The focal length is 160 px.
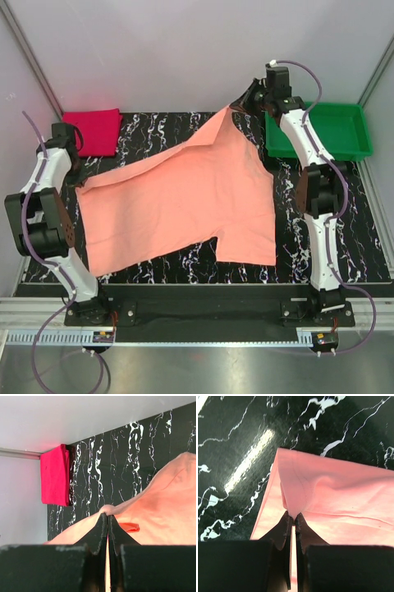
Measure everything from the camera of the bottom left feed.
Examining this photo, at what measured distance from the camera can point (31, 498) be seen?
76.5 cm

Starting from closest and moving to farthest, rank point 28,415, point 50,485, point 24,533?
point 28,415, point 50,485, point 24,533

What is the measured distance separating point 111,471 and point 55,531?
0.42 metres

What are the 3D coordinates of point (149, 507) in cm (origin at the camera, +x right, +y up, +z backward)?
(9.2, -2.5, -28.0)

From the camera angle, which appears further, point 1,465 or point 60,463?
point 1,465

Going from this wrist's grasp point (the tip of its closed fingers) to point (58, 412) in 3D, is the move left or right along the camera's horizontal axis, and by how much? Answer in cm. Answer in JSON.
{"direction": "left", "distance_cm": 8.8}

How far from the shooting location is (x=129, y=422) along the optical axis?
0.36 metres

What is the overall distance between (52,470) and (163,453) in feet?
1.55

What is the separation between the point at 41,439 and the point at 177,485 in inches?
17.42

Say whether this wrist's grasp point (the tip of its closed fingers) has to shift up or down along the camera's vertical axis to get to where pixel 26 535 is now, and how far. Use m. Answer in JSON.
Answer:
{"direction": "down", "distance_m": 0.169}

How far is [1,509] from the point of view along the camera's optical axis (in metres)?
0.69

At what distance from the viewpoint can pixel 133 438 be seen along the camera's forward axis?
0.36 m

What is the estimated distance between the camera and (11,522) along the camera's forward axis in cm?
71.9

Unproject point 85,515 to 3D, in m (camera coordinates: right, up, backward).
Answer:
(-0.039, -0.071, -0.519)

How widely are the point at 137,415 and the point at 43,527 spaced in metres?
0.68

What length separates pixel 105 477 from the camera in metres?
0.44

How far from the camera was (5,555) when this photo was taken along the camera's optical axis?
0.03 m

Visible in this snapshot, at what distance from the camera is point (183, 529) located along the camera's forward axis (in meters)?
0.26

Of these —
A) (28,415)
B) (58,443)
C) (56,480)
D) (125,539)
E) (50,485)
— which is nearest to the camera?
(125,539)

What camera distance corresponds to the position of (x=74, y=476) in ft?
1.87

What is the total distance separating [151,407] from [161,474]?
128 millimetres

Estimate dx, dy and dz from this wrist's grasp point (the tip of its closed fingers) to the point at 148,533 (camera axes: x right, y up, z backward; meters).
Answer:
(0.082, -0.050, -0.135)

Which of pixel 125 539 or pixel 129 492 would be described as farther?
pixel 129 492

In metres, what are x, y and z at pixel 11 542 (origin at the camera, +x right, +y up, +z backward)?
(-0.380, -0.215, -0.723)

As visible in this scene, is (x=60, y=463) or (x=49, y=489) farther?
(x=49, y=489)

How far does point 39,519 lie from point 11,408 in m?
0.57

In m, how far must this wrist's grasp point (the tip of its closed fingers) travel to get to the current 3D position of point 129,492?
0.24
